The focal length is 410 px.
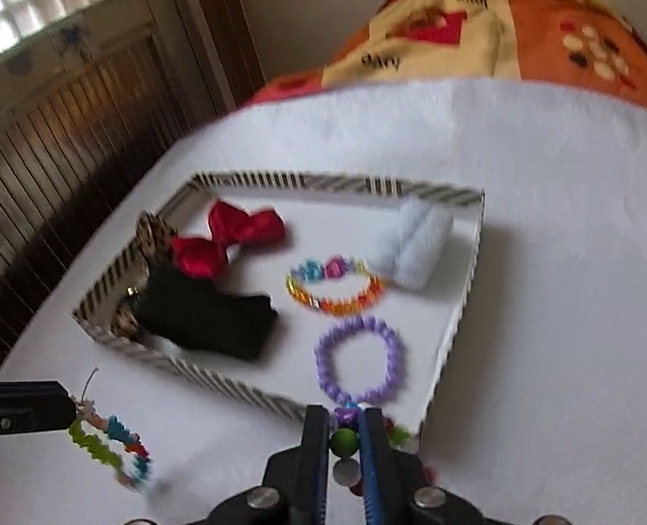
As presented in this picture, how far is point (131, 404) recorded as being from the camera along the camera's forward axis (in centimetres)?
28.5

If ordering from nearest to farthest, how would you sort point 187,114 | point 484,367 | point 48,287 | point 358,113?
point 484,367 → point 358,113 → point 48,287 → point 187,114

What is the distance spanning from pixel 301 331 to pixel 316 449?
0.701 ft

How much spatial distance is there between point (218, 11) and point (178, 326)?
28.66 inches

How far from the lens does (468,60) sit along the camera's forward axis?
442 mm

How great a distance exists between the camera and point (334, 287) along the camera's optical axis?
0.327 metres

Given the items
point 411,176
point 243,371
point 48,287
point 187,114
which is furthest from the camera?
point 187,114

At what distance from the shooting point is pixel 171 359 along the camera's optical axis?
0.863 ft

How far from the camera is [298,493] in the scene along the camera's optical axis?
72 millimetres

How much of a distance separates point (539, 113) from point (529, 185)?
3.90 inches

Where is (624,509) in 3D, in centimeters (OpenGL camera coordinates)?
(17.8, -13.8, -15.3)

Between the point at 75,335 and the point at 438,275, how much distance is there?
0.357 meters

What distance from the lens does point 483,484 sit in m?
0.193

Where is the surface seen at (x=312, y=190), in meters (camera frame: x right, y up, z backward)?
(-0.011, 0.074, -0.409)

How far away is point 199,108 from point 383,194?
0.576 metres

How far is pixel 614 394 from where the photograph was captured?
0.207 metres

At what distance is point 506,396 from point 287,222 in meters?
0.263

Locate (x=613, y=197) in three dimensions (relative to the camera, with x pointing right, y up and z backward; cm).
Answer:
(29.0, 7.6, -33.0)

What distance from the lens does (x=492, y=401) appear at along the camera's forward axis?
22.9cm

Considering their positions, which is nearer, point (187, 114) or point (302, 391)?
point (302, 391)

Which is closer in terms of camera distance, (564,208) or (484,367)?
(484,367)

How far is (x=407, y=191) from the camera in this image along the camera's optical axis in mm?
363

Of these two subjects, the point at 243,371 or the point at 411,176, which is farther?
the point at 411,176
